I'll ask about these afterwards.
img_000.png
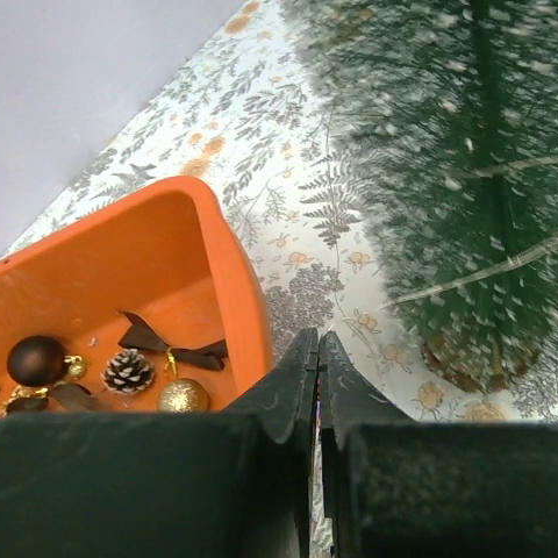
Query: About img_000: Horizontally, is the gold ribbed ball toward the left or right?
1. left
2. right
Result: 1.
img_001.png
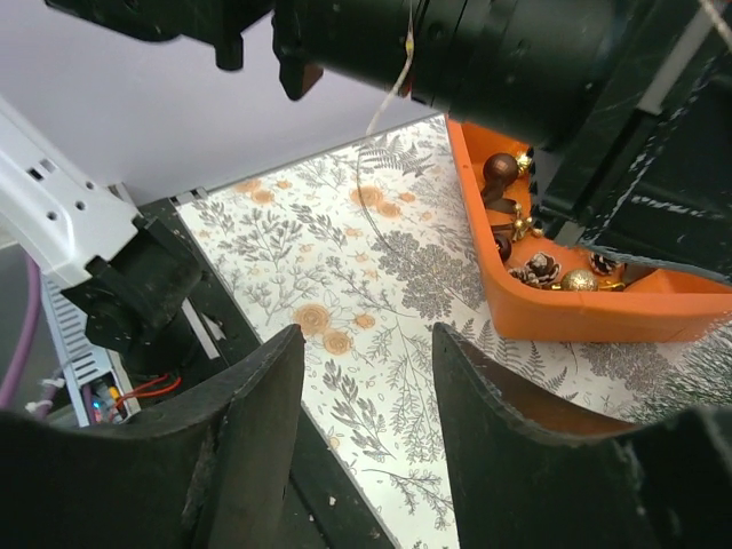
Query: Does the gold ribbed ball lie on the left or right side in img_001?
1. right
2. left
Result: 1.
